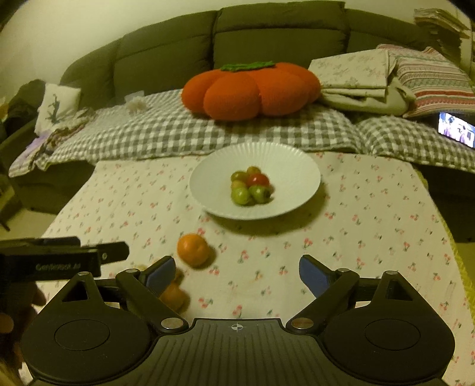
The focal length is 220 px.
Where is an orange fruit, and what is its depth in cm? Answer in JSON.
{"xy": [193, 251], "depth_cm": 26.4}
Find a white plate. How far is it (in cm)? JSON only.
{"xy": [294, 175], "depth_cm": 36.8}
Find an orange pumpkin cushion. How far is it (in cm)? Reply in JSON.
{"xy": [231, 93], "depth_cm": 42.5}
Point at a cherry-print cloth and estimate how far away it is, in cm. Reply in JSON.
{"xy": [371, 219], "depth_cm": 29.6}
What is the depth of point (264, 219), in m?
0.33
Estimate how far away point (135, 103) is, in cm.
64.6
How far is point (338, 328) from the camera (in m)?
0.05
